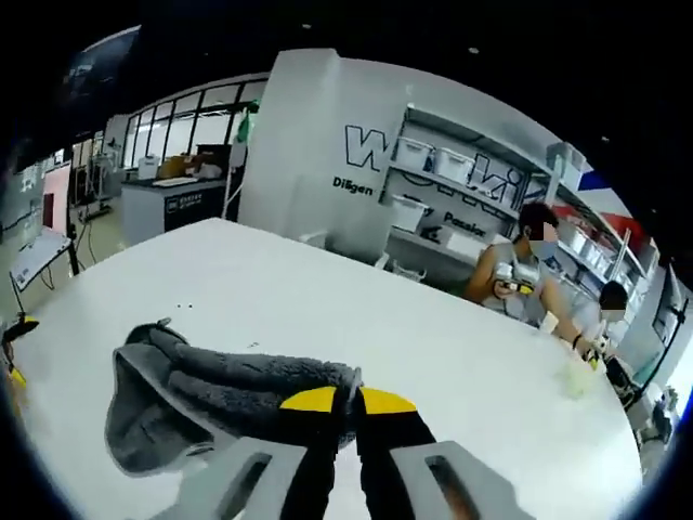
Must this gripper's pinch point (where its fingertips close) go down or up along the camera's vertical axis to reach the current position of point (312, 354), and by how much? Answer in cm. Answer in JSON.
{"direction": "down", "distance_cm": 10.0}

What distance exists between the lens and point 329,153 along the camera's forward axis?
218.6 cm

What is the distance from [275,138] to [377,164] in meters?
1.233

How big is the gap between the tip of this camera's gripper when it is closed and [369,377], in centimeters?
31.9

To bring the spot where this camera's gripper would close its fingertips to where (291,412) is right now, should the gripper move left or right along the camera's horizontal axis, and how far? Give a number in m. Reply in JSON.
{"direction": "left", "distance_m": 0.035}

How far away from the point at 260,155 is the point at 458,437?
115.13 inches

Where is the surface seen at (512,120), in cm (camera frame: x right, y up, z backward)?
(200.1, 190.4, -172.2)

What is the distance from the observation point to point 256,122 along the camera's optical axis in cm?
215.2

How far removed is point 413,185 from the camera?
2.107 m

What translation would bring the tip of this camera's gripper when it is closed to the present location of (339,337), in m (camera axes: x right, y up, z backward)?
(-0.031, -0.079, -0.369)

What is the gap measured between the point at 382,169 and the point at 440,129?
2.591ft

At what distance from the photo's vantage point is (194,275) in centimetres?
54.5

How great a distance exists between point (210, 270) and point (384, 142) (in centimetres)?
213.2

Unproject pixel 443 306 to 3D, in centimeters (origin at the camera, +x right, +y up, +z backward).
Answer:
(33.1, -10.1, -74.2)

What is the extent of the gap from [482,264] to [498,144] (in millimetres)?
1494

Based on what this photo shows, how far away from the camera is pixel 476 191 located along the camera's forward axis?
1.714 m

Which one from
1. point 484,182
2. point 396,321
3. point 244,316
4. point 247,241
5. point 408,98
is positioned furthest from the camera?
point 484,182

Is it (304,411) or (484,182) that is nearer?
(304,411)

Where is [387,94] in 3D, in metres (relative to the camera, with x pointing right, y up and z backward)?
(0.410, 1.922, -1.809)

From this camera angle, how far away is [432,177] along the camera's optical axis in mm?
1585

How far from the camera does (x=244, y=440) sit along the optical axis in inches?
2.19

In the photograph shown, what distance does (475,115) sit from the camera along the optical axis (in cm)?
183.0

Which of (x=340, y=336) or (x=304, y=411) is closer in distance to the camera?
(x=304, y=411)

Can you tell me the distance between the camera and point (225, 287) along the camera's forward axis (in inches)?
21.36

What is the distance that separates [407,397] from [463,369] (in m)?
0.193

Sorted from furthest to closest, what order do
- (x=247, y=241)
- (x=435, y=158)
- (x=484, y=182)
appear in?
(x=484, y=182) > (x=435, y=158) > (x=247, y=241)
